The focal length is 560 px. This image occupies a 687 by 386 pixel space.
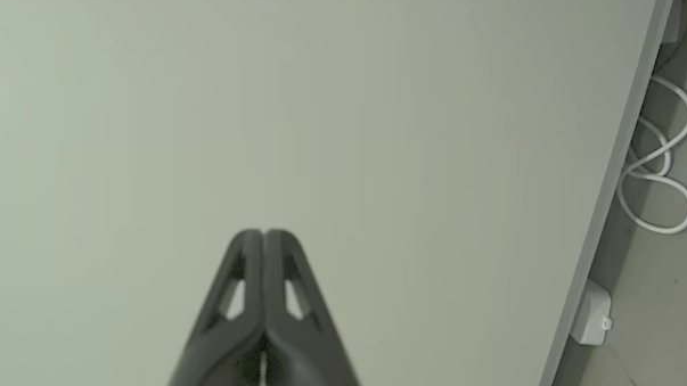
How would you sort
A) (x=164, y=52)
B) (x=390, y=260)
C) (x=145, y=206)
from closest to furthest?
(x=164, y=52) → (x=145, y=206) → (x=390, y=260)

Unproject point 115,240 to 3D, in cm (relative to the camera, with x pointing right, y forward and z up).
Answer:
(-32.9, 76.3, -6.8)

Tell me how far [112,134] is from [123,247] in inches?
6.80

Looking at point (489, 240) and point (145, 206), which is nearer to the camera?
point (145, 206)

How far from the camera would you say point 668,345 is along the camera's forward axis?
2.551 feet

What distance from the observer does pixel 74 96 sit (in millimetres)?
668

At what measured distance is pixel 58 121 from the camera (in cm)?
67.7

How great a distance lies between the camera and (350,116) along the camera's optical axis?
0.723 metres

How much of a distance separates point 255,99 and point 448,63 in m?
0.240

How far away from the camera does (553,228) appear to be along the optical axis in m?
0.825

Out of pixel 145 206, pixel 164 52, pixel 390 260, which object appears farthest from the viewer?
pixel 390 260

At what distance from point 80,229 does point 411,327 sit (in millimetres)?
522

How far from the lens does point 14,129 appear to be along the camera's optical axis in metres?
0.674

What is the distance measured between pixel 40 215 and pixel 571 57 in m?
0.725

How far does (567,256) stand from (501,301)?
114mm

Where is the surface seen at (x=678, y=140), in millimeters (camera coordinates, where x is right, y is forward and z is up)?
(428, 774, 67)

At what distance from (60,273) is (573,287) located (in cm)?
76.6

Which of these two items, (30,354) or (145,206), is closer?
(145,206)

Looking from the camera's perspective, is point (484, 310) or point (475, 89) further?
point (484, 310)

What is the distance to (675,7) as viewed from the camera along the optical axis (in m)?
0.749

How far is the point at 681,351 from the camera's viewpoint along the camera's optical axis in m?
0.753

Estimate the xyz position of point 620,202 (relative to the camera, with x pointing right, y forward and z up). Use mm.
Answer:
(411, 890, -15)

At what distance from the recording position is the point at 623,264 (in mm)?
886
